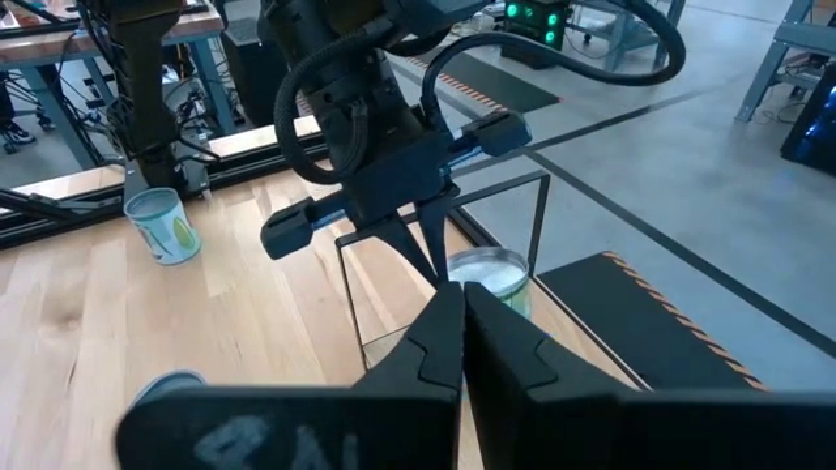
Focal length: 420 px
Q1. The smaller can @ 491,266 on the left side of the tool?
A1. No.

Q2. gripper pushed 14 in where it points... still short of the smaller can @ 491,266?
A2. No.

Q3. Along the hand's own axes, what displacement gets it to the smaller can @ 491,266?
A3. 1.8 in right / 3.4 in down / 8.0 in forward.

